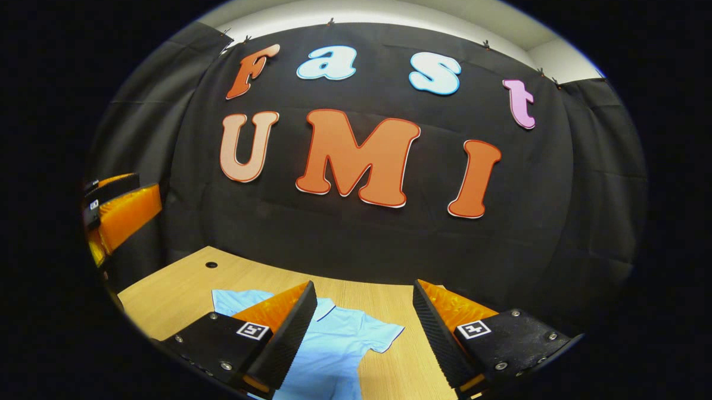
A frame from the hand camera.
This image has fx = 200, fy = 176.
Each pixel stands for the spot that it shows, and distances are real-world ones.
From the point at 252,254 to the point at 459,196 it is 820 millimeters.
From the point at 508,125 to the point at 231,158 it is 1116 millimeters.
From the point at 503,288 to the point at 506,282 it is 32 millimeters.
